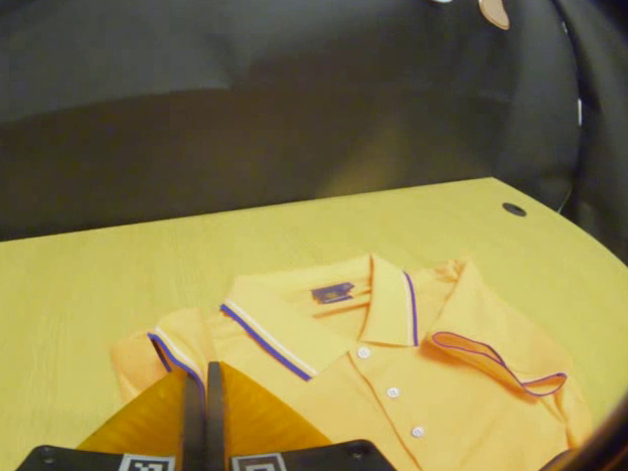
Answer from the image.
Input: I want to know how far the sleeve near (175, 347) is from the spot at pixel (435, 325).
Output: 21.0 cm
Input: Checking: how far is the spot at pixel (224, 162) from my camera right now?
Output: 38.3 cm
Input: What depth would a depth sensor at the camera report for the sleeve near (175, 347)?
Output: 14.0 cm
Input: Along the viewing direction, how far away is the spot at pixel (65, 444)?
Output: 11.3 cm
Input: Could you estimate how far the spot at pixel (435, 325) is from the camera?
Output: 25.6 cm
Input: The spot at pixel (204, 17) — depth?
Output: 28.3 cm
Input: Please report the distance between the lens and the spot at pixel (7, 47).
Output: 17.8 cm
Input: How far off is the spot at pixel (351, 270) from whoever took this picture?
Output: 31.6 cm
